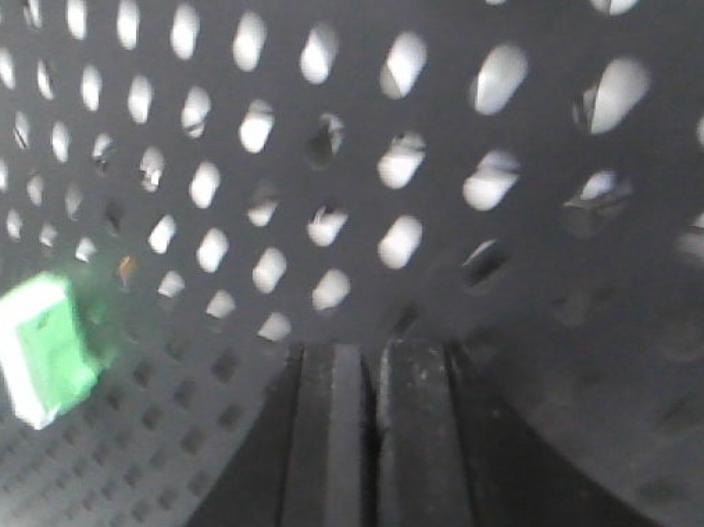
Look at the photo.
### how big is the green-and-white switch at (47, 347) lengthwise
3.8 cm.

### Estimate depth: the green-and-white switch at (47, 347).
18.3 cm.

